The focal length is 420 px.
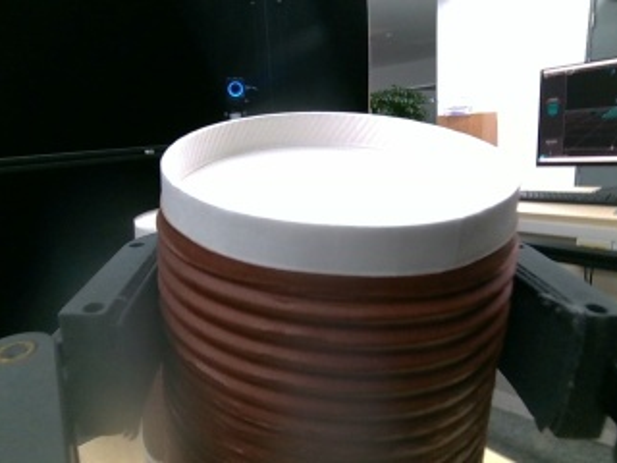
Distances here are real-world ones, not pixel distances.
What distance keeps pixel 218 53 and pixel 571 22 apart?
3607mm

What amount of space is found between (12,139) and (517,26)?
4324 millimetres

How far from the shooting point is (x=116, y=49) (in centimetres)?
121.1

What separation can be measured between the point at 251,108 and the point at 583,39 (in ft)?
11.439

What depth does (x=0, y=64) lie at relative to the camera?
1018 mm

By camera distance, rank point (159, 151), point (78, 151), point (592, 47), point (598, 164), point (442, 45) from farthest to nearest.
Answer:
point (442, 45), point (592, 47), point (598, 164), point (159, 151), point (78, 151)

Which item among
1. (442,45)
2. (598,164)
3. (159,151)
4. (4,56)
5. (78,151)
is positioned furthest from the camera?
(442,45)

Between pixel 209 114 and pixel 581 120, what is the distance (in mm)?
1310

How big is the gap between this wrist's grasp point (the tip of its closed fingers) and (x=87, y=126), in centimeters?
129.7

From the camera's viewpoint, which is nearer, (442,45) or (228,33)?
(228,33)

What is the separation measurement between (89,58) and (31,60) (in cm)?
15.2

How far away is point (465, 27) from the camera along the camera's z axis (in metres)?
4.314

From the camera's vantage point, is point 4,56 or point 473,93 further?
point 473,93

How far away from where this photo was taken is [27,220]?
110.8 cm

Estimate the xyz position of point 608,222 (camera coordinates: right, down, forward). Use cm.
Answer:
(81.6, -2.4, 118.9)

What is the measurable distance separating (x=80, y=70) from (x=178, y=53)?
32.4cm

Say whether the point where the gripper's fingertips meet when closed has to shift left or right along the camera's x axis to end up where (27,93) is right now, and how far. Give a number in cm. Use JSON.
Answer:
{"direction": "left", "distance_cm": 75.4}

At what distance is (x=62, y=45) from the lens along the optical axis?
1.107 meters

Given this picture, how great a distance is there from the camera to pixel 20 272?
1110 millimetres

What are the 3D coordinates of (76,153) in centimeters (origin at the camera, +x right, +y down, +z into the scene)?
(-67.5, -22.7, 117.1)

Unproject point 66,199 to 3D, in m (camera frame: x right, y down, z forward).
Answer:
(-0.702, -0.092, 1.168)

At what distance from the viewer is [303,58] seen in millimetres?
1486

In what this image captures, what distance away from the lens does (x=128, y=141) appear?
4.204 ft

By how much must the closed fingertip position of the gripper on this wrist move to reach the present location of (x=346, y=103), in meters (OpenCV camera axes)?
(0.123, -0.440, 1.314)

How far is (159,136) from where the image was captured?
1350 millimetres
